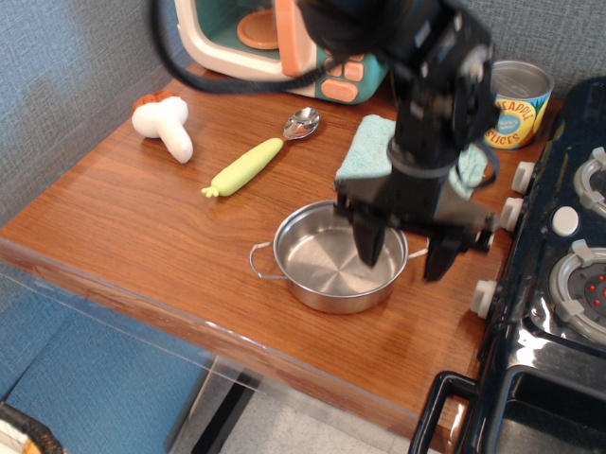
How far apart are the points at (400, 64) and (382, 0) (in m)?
0.044
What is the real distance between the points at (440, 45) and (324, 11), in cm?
6.1
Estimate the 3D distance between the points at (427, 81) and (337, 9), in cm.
7.4
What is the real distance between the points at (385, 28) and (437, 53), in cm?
4.7
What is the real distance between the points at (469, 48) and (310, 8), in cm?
7.9
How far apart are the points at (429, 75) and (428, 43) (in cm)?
1.3
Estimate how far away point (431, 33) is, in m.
0.237
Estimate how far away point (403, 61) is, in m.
0.238
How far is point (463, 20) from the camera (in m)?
0.235
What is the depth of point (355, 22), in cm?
19.5
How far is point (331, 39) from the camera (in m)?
0.207
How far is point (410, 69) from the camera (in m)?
0.235
